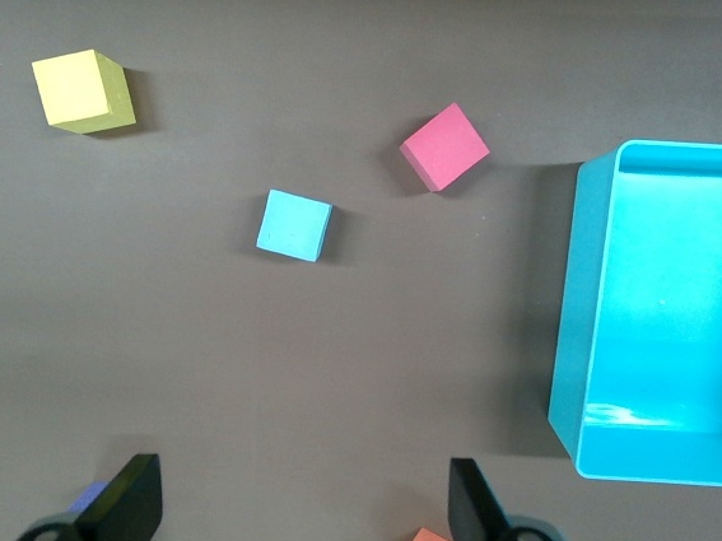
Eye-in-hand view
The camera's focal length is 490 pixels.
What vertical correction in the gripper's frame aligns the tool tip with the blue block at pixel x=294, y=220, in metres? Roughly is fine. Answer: Move the gripper 0.09 m up.
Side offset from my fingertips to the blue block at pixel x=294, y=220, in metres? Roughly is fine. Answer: I'd say 0.03 m left.
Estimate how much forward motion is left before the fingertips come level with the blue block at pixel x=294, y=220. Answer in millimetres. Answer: 338 mm from the fingertips.
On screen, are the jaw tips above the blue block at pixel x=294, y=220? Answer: No.
